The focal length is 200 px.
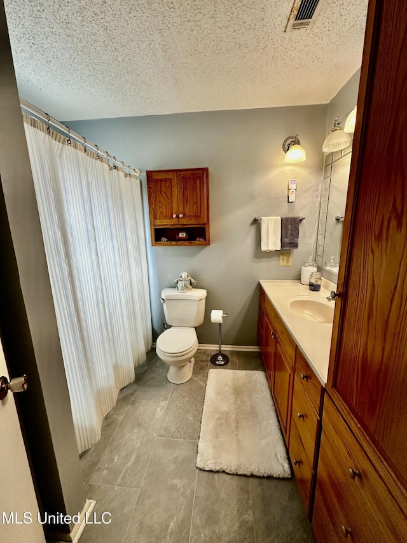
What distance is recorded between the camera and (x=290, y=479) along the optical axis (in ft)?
3.86

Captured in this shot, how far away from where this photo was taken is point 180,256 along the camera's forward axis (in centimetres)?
224

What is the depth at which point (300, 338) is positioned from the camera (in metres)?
1.06

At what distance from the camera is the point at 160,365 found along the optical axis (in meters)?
2.19

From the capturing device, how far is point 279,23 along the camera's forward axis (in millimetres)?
1103

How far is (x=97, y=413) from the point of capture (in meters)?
1.42

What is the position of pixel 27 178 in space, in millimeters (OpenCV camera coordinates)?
(-677, -358, 788)

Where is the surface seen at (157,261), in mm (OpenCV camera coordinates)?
(-513, -113, 2275)

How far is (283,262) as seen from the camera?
2135 millimetres

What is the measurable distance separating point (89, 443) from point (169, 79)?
2587 mm

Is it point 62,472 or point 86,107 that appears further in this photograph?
point 86,107

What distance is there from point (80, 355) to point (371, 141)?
1626 millimetres

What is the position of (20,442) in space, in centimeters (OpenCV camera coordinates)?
(-65, 61, 73)

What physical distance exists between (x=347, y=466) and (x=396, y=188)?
0.84 meters

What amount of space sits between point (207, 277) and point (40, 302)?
5.22 feet

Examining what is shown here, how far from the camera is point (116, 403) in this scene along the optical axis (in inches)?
67.5

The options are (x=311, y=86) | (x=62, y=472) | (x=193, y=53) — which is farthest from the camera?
(x=311, y=86)

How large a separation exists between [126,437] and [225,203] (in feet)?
6.91

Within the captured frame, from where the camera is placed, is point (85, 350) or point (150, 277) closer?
point (85, 350)

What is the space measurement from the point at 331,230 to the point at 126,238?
1.82m

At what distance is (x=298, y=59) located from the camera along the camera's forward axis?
134 cm

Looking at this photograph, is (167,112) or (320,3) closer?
(320,3)

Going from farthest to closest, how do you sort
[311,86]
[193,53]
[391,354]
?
[311,86] → [193,53] → [391,354]
